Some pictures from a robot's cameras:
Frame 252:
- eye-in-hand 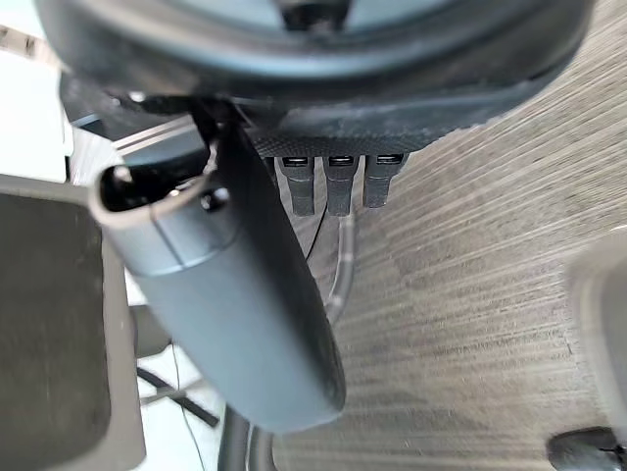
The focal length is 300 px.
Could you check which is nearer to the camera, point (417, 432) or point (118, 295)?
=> Point (118, 295).
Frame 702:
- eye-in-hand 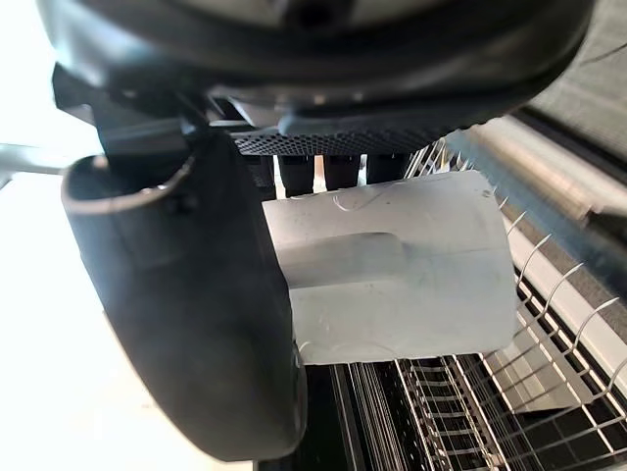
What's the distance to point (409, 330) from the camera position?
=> Approx. 9.2 centimetres.
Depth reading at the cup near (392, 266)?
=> Approx. 8.7 centimetres.
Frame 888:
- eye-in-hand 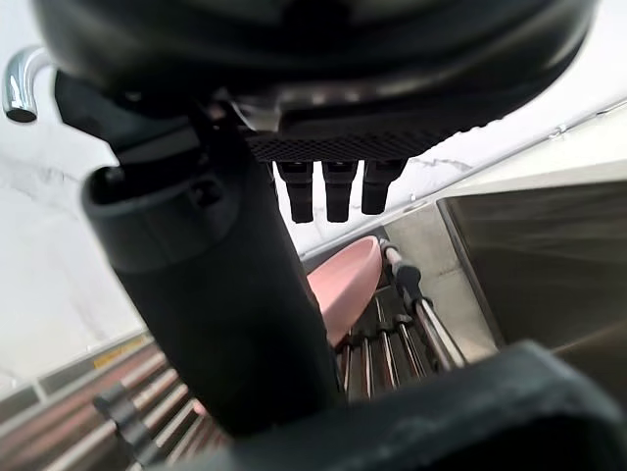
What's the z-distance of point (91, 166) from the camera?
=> Approx. 52.0 centimetres.
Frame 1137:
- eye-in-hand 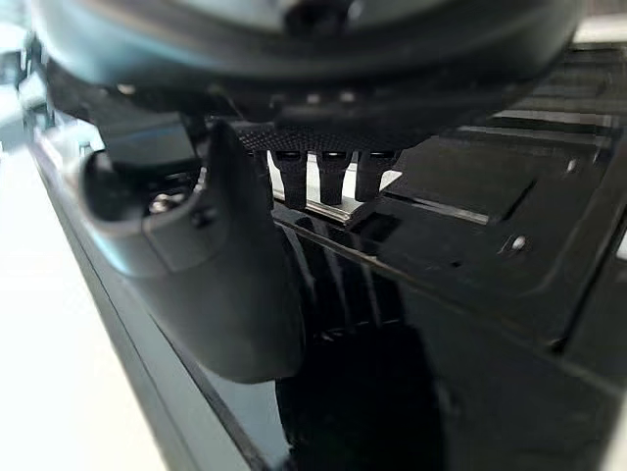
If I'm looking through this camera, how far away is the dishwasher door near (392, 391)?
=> Approx. 8.7 centimetres.
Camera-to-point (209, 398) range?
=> Approx. 10.1 centimetres.
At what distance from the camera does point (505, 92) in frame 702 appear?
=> Approx. 5.1 centimetres.
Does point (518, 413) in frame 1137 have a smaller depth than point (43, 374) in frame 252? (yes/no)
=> Yes.
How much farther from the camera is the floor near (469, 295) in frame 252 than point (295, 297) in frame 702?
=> 50.8 centimetres.
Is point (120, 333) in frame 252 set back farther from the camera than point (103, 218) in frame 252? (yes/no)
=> Yes.
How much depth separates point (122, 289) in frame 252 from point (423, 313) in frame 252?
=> Approx. 34.2 centimetres.
